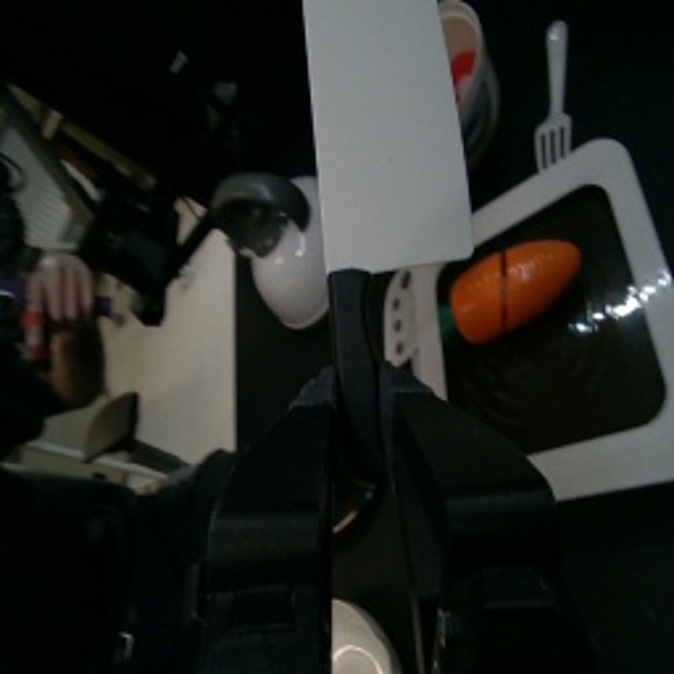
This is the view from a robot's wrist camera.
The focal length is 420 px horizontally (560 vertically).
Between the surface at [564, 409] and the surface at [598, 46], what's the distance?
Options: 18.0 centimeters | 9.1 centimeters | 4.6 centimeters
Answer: 18.0 centimeters
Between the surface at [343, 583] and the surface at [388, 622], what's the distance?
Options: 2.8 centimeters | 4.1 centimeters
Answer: 4.1 centimeters
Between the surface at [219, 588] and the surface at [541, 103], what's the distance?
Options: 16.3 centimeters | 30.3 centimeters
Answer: 30.3 centimeters
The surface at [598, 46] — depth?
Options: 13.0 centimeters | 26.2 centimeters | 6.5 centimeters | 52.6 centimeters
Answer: 26.2 centimeters
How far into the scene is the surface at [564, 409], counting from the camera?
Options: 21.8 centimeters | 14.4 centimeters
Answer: 21.8 centimeters
